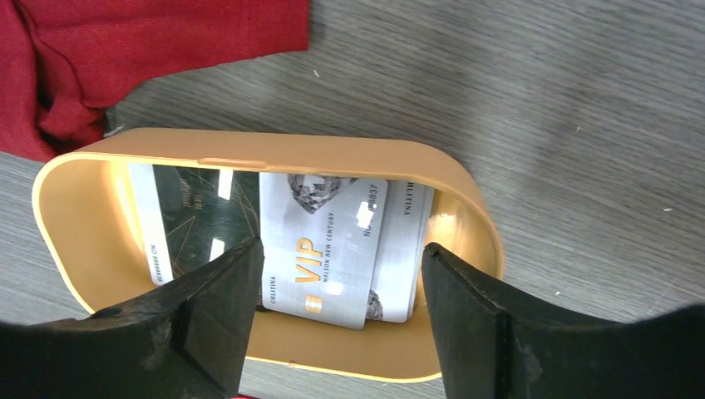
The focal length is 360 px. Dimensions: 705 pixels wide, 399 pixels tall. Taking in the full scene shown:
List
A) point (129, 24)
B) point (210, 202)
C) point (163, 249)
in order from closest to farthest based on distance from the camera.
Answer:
point (129, 24) → point (210, 202) → point (163, 249)

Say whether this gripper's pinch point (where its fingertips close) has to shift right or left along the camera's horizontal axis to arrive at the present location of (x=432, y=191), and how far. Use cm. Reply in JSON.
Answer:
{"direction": "right", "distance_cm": 3.8}

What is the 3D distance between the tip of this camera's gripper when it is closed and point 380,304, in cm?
4.8

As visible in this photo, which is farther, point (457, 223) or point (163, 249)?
point (163, 249)

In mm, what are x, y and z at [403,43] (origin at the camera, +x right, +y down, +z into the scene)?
(21, -60, 135)

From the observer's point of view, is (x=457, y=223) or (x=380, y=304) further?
(x=380, y=304)

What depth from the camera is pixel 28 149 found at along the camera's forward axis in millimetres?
155

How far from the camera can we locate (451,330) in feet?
0.36

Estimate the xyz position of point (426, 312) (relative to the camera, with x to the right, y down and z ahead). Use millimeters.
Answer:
(39, 55, 182)

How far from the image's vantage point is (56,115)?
0.497ft

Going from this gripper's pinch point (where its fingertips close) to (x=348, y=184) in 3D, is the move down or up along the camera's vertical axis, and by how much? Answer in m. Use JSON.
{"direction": "up", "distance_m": 0.026}

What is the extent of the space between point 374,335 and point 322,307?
0.03 meters

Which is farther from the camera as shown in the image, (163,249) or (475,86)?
(163,249)

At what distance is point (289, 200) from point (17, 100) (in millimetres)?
119

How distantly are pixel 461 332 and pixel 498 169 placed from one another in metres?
0.08

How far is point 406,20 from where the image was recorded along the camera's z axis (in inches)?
5.16

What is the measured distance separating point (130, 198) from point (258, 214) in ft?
0.23

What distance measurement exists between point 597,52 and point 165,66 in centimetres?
16.2

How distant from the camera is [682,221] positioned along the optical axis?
148 mm

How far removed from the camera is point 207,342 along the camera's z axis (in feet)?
0.30

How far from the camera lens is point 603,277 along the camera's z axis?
167 millimetres

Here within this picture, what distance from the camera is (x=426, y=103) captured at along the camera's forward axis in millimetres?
144

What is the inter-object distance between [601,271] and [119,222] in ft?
0.78

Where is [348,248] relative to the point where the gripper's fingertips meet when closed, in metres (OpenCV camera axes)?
(0.003, 0.002, 0.015)

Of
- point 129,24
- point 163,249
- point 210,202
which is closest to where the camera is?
point 129,24

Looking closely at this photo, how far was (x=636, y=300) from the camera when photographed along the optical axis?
170 mm

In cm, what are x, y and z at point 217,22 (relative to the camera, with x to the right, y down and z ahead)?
(-4.9, -6.8, 13.3)
